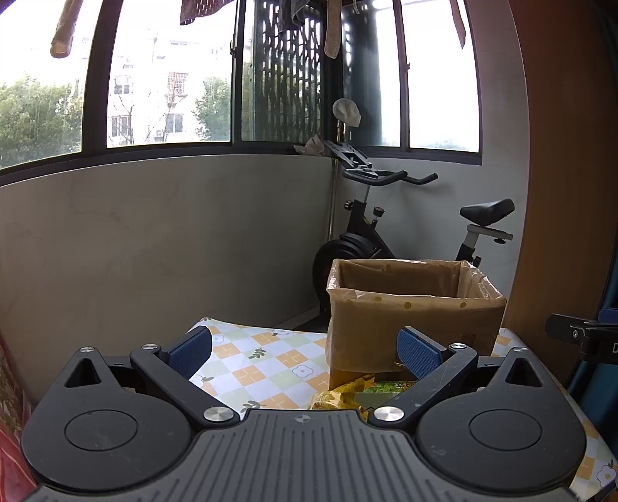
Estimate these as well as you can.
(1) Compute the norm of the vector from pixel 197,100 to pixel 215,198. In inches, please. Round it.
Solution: approx 21 inches
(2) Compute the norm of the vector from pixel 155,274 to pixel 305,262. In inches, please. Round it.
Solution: approx 35 inches
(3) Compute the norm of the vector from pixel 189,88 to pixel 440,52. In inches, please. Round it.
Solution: approx 55 inches
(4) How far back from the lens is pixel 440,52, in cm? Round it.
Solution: Close to 126 centimeters.
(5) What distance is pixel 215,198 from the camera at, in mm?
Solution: I'd estimate 1249 millimeters.
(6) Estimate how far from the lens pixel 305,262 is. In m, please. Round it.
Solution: Roughly 1.75 meters from the viewpoint.
